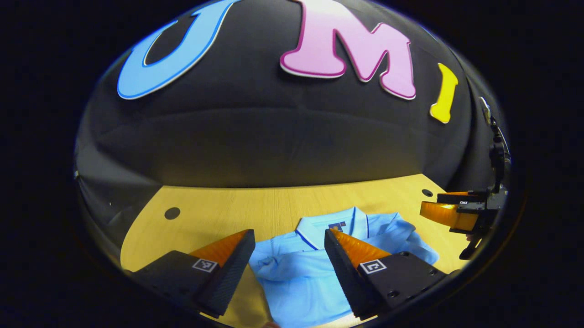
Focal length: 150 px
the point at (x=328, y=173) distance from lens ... 39.6 cm
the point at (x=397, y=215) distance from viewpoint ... 29.9 cm
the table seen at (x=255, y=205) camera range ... 35.9 cm
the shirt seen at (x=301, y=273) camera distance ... 18.5 cm
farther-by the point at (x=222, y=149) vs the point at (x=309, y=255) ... 5.3 cm
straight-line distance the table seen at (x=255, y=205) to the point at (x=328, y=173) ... 21.5 cm
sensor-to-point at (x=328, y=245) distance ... 11.9 cm
